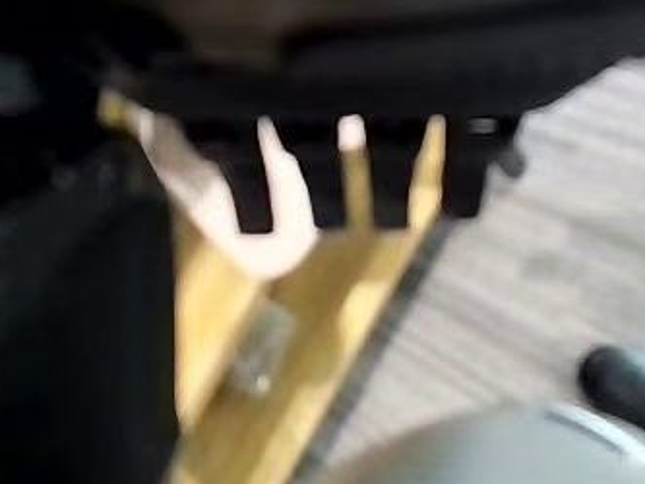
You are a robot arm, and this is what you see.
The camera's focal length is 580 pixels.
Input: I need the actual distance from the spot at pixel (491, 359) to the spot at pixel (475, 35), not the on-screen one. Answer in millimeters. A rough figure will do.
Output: 566 millimetres
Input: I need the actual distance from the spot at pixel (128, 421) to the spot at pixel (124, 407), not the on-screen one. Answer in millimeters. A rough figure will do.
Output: 3 millimetres
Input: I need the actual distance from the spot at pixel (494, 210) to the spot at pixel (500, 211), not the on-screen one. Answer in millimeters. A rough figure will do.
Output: 7 millimetres
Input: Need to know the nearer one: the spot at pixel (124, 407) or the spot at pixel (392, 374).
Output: the spot at pixel (124, 407)
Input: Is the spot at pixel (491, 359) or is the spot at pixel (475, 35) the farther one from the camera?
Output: the spot at pixel (491, 359)
